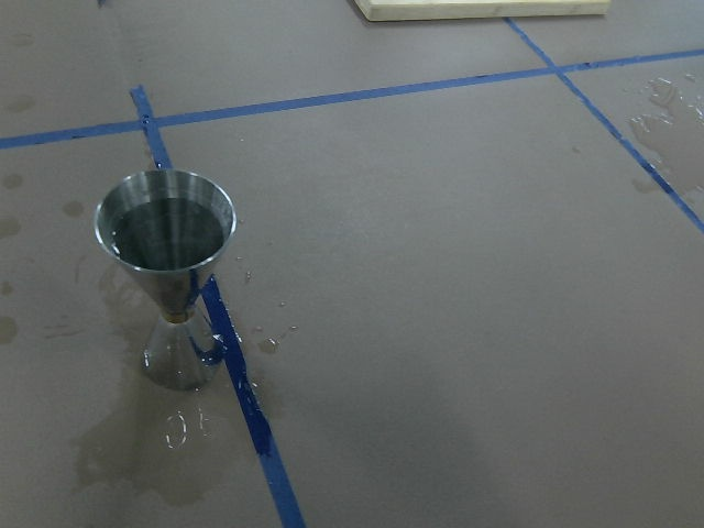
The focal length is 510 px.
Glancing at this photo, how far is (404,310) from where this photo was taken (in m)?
0.322

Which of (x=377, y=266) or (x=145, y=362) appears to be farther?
(x=377, y=266)

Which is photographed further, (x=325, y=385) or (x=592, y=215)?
(x=592, y=215)

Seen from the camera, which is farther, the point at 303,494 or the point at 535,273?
the point at 535,273

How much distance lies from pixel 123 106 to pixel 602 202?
380mm

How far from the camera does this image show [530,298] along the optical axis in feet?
1.144

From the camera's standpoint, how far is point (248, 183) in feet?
1.160

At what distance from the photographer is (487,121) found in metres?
0.451

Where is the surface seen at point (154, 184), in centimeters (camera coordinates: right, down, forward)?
(-7.6, -3.2, 19.6)

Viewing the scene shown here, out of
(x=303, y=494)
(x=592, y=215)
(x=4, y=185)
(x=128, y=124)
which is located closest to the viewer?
(x=303, y=494)

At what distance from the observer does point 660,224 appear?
42.2 cm

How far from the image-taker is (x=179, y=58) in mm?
411

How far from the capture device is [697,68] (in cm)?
59.7

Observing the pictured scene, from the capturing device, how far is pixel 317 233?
0.342 meters

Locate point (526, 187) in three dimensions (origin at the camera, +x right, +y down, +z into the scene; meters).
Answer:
(0.140, -0.064, 0.412)

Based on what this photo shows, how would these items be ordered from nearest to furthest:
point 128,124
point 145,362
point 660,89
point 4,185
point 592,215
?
point 145,362, point 4,185, point 128,124, point 592,215, point 660,89

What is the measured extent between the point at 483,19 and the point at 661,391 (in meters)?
0.417

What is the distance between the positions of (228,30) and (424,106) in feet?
0.601

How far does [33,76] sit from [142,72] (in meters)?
0.074

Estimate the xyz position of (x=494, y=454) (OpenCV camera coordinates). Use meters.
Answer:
(0.078, 0.103, 0.281)

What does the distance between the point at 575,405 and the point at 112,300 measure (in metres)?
0.278

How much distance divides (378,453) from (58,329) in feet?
0.594

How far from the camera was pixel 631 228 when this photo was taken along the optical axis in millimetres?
411
